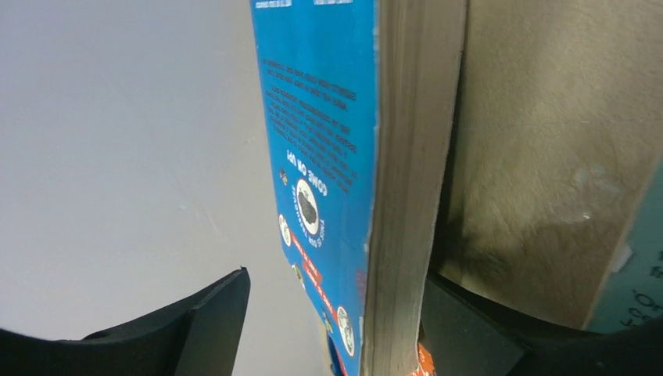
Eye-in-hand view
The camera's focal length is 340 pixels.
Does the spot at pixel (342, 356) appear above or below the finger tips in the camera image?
Below.

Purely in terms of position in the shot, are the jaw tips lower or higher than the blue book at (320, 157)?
Lower.

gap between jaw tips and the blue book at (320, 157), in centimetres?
5.4 centimetres.

